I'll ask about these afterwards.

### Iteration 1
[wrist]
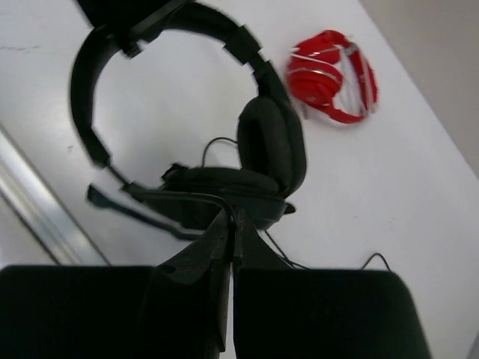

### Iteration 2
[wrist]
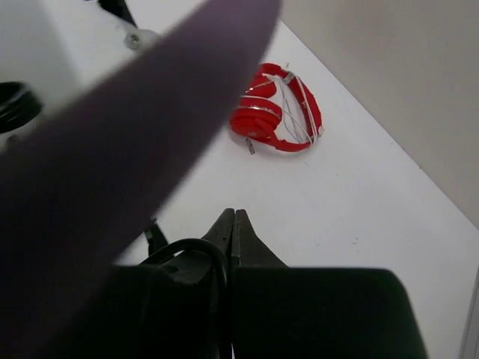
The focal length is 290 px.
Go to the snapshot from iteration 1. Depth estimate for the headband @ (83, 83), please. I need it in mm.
Approximately 190 mm
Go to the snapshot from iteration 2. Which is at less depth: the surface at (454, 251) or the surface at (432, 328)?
The surface at (432, 328)
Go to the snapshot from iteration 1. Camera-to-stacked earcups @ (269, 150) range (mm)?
Approximately 239 mm
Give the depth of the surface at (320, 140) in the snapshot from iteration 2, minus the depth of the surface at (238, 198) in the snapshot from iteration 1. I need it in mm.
389 mm
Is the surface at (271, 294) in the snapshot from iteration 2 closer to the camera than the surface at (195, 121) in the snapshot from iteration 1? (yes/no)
Yes
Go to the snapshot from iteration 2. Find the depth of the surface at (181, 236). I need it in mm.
Approximately 414 mm
